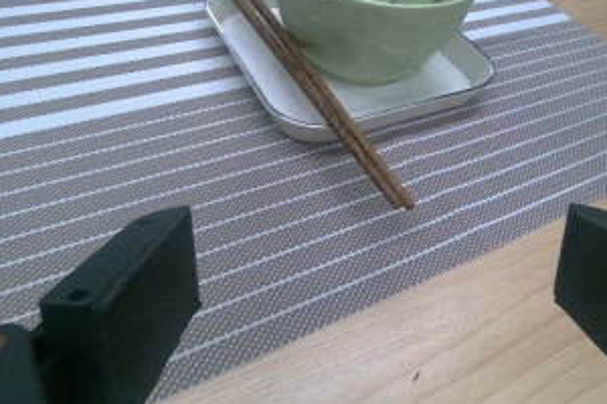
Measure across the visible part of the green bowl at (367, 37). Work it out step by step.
Physical size ≈ 9.5 cm
Edge pixels: (284, 22), (460, 22)
Size in the image = 460 - 284 = 176 px
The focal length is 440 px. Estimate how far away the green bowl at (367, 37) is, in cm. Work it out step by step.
Distance = focal length * physical size / size in the image = 440 * 9.5 / 176 = 23.8 cm
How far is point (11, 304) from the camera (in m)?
0.164
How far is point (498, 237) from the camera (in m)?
0.213
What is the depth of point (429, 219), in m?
0.215
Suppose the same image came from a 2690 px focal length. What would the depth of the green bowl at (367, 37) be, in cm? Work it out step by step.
Distance = focal length * physical size / size in the image = 2690 * 9.5 / 176 = 145.2 cm
